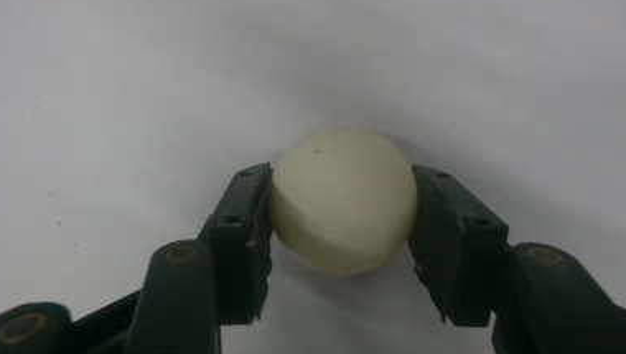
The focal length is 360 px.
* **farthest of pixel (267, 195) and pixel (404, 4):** Pixel (404, 4)
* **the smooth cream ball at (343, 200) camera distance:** 6.8 centimeters
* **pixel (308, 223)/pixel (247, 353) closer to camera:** Pixel (308, 223)
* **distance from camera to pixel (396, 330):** 11.4 centimeters
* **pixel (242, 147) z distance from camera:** 11.8 centimeters
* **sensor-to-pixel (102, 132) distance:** 11.7 centimeters
